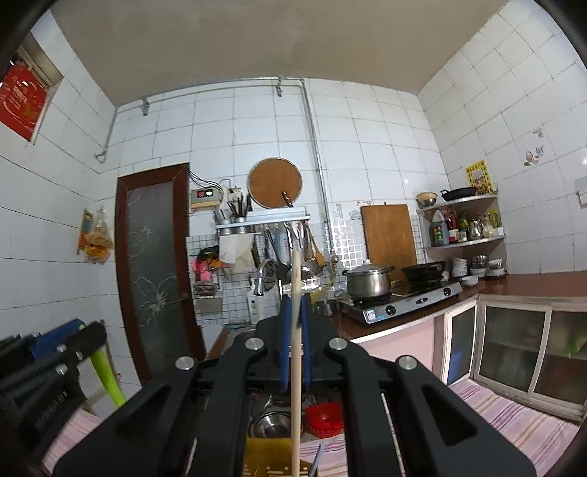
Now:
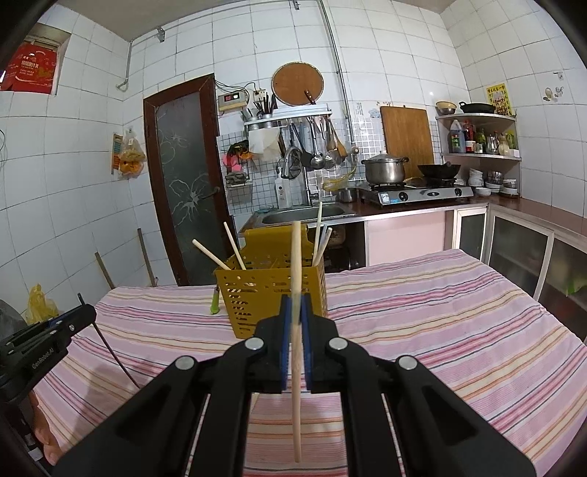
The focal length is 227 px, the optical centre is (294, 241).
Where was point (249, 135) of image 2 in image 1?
[220, 241]
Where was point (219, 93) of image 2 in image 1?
[193, 187]
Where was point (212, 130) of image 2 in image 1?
[183, 229]
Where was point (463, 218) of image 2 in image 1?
[454, 319]
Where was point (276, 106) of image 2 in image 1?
[251, 209]
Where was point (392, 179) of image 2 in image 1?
[376, 292]
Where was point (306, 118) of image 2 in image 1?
[282, 223]
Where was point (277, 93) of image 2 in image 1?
[252, 192]
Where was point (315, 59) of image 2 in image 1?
[295, 155]
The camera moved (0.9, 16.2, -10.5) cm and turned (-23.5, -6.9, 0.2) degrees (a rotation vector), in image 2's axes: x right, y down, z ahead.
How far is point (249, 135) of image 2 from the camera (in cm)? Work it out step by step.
Same point in image 1: (220, 241)
Lens distortion: too large to triangulate
Depth by eye ~ 131.1 cm
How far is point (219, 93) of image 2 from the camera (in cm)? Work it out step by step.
Same point in image 1: (193, 187)
Lens distortion: too large to triangulate
Depth by eye ~ 134.4 cm
